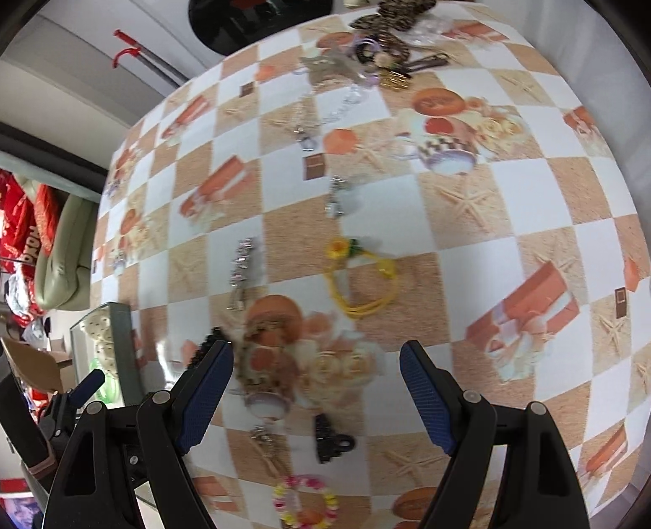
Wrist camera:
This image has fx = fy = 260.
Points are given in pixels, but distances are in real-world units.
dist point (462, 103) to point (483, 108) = 0.021 m
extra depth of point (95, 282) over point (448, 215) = 0.146 m
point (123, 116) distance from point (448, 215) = 0.996 m
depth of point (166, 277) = 0.249 m
